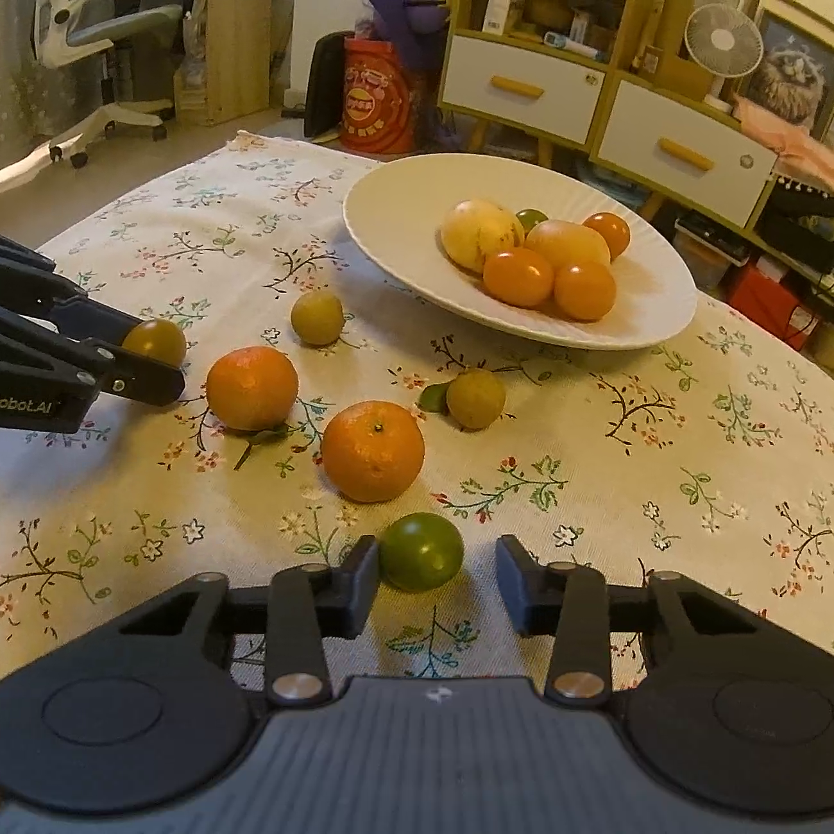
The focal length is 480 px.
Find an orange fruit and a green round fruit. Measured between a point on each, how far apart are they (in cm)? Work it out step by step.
Orange fruit: at (371, 447), depth ≈ 16.5 cm
Green round fruit: at (417, 548), depth ≈ 14.9 cm
Offset across the image ≈ 3.6 cm
Depth offset = 16.5 - 14.9 = 1.6 cm
Total distance = sqrt(offset across the image^2 + depth offset^2) = sqrt(3.6^2 + 1.6^2) = 3.9 cm
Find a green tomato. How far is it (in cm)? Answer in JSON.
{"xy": [528, 218], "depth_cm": 27.9}
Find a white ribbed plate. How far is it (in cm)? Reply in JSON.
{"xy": [396, 206], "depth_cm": 26.9}
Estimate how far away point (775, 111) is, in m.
0.727
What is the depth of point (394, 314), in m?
0.245
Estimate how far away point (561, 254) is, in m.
0.239
